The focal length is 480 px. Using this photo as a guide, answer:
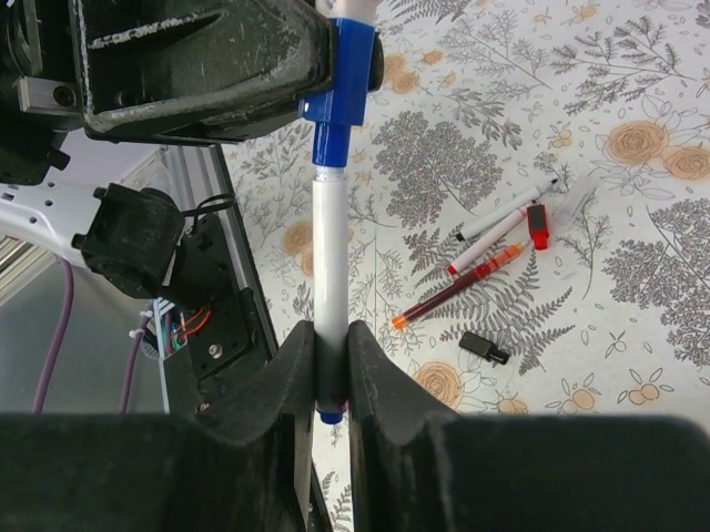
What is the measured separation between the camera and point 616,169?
365mm

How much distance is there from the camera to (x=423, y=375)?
1.193ft

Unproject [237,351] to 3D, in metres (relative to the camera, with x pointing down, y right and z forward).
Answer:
(0.081, -0.111, 0.449)

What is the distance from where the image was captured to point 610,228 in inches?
13.68

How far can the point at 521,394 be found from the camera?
32.6 cm

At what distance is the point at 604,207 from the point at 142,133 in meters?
0.325

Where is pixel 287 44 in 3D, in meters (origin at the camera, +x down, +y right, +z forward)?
(-0.049, -0.015, 0.106)

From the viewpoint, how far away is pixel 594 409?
0.991 ft

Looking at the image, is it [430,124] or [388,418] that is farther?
[430,124]

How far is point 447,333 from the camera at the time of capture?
37.0 cm

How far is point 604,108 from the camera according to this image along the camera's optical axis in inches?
15.42

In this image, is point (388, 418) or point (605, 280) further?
point (605, 280)

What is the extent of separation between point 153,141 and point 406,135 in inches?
13.74

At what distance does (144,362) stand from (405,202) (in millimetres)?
329

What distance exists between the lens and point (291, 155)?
1.818 feet

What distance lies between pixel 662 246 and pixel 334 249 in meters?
0.293

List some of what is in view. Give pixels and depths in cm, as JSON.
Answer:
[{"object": "black cap", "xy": [484, 348], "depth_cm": 33.9}, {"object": "white pen", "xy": [330, 253], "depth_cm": 12.1}, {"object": "red pen", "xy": [459, 286], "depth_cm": 37.5}, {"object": "red cap", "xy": [538, 227], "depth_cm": 36.0}]

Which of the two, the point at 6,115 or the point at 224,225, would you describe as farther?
the point at 224,225
